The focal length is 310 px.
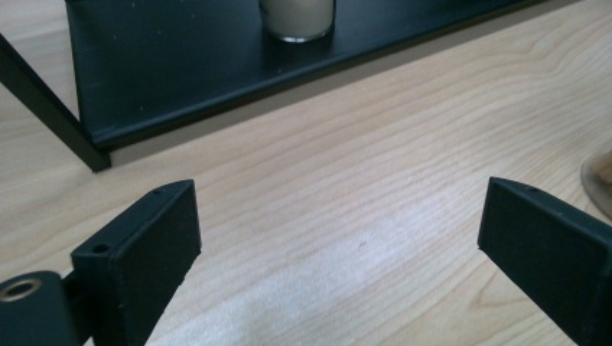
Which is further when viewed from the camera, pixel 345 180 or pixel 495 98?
pixel 495 98

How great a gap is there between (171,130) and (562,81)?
0.922 feet

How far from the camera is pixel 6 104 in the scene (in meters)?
0.219

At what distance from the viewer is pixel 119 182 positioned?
182 millimetres

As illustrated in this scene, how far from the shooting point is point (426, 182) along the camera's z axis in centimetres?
18.2

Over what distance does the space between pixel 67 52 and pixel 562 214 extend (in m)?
0.330

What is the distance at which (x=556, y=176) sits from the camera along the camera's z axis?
0.183m

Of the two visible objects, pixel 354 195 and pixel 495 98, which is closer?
pixel 354 195

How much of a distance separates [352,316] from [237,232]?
7.0cm

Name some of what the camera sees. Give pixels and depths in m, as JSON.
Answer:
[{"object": "black rack", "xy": [218, 65], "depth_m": 0.221}]

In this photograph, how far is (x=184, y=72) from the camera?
217 millimetres

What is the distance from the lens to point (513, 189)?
0.264ft

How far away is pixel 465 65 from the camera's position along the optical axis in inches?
9.45

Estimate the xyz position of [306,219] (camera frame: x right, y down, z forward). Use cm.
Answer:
(0.0, 2.5, 16.9)

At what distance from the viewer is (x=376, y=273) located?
0.153m

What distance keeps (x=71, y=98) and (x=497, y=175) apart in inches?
11.37

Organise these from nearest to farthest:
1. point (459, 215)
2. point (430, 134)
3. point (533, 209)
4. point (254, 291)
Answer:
1. point (533, 209)
2. point (254, 291)
3. point (459, 215)
4. point (430, 134)

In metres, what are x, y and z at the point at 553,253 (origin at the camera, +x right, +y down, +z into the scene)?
(0.055, 0.018, 0.069)
